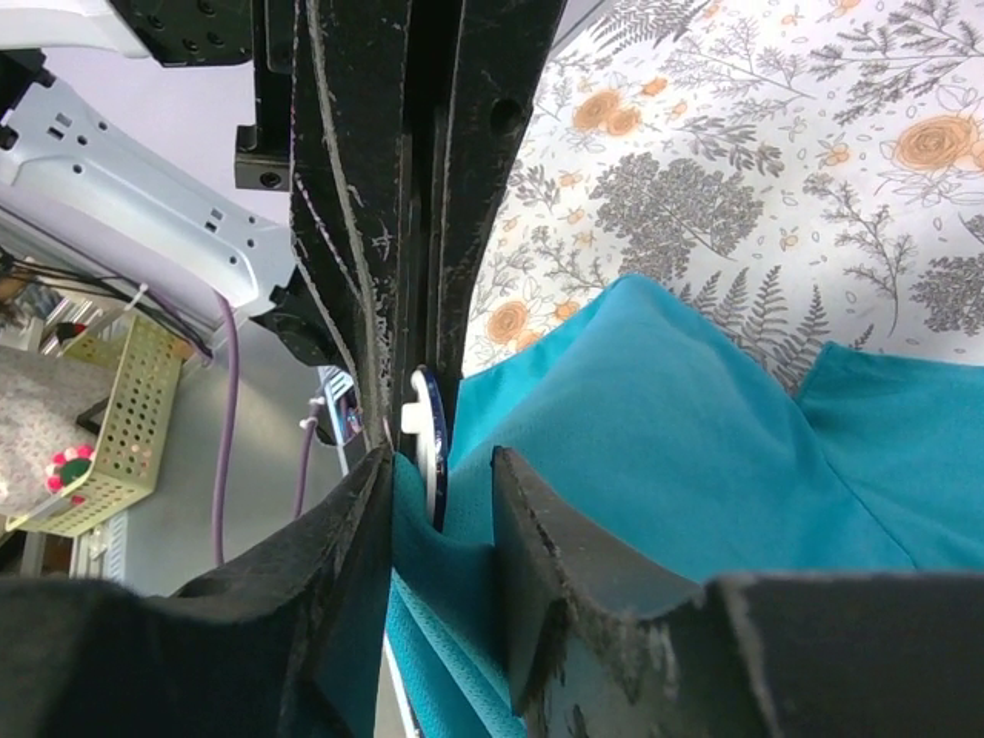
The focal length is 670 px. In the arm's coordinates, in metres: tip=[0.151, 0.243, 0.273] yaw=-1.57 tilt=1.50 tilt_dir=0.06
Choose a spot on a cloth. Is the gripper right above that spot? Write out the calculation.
Cloth: pixel (914, 469)
Where the gripper would land: (444, 458)
Offset right in the picture ≈ 0.082 m
Offset up in the picture ≈ 0.075 m
Picture right, in the arm's axes = (cos(yaw), sin(yaw)) = (cos(-1.57), sin(-1.57)) = (0.001, -1.000)
Picture up, in the arm's axes = (-sin(yaw), cos(yaw)) = (1.000, 0.001)
Move = offset right × picture right + offset up × picture up = 0.082 × (0.001, -1.000) + 0.075 × (1.000, 0.001) = (0.075, -0.082) m
New position = tip + move = (0.151, 0.243) + (0.075, -0.082) = (0.226, 0.161) m
Distance to move = √(0.075² + (-0.082)²) = 0.111 m
Lined up (within 0.02 m)? 0.111 ≥ 0.02, so no
